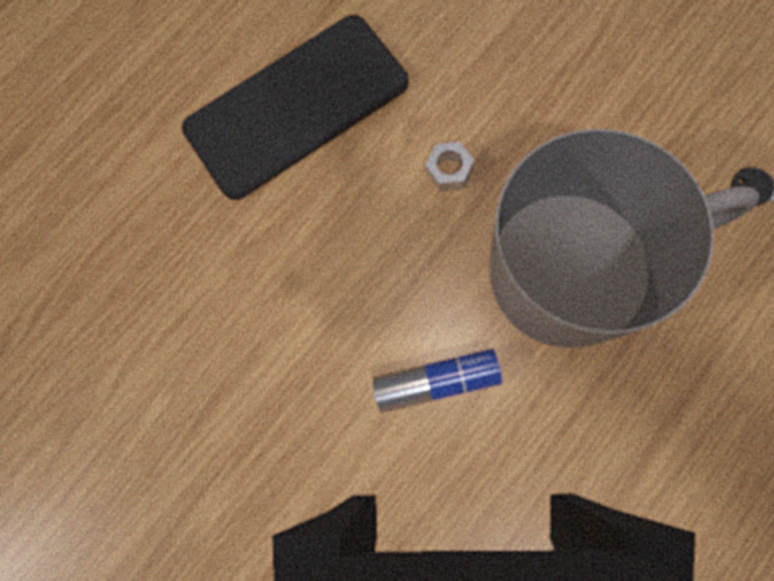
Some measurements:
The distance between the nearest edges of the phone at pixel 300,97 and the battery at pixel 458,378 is 142 millimeters.
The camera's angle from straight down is 14 deg.
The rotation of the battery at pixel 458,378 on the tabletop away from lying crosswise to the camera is 12 deg.
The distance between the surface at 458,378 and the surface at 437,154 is 137 millimeters.
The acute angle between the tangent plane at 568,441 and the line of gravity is 90 deg.
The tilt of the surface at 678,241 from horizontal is 88 deg.
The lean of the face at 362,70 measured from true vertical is 90 deg.
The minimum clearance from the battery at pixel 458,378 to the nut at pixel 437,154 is 102 millimeters.
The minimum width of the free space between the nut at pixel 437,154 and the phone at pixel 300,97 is 48 millimeters.
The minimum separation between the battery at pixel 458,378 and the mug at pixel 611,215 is 19 millimeters.
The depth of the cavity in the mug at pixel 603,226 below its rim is 72 millimeters.
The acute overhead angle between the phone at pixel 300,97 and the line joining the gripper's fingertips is 35 deg.
